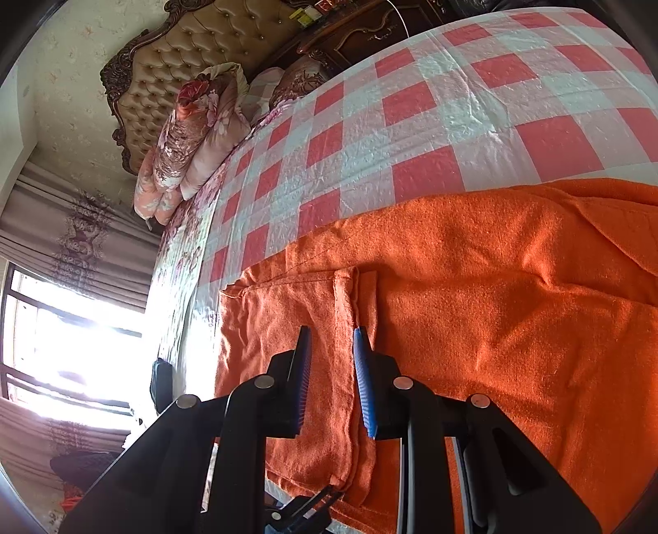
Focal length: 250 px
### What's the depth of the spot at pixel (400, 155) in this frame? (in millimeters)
about 198 mm

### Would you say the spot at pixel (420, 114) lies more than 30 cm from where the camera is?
no

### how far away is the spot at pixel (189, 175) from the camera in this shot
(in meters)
about 1.05 m

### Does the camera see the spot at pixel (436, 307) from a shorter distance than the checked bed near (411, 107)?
yes

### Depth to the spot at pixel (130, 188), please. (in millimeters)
about 1834 mm

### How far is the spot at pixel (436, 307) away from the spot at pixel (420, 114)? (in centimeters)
about 18 cm

